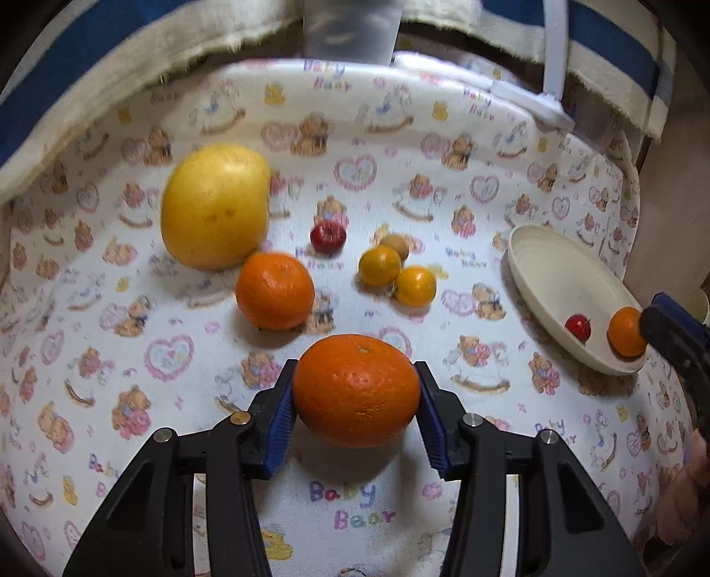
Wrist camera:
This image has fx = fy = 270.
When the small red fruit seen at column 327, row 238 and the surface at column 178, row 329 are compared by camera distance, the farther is the small red fruit seen at column 327, row 238.
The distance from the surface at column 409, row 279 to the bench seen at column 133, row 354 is 18.8 centimetres.
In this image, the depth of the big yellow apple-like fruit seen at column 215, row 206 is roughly 13.4 centimetres.
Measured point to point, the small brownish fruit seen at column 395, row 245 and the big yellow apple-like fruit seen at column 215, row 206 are 12.8 centimetres apart.
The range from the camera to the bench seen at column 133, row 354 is 13.0 centimetres.
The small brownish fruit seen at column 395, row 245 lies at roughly 20.1 centimetres from the camera.
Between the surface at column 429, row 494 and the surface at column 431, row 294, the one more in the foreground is the surface at column 429, row 494.
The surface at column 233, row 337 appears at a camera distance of 15.2 centimetres.
